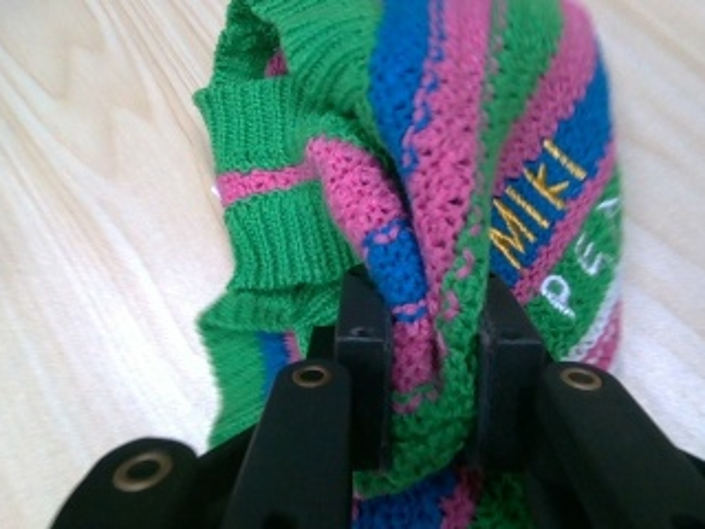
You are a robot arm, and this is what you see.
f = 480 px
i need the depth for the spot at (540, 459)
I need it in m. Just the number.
0.07
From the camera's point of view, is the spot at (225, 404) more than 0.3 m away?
no
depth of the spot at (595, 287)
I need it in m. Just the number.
0.10
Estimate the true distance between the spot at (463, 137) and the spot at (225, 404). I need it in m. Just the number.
0.09
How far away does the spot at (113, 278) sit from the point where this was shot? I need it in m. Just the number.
0.16
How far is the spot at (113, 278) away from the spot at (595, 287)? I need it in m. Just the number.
0.14
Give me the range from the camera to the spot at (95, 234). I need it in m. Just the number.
0.16
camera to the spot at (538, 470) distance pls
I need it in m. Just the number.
0.07
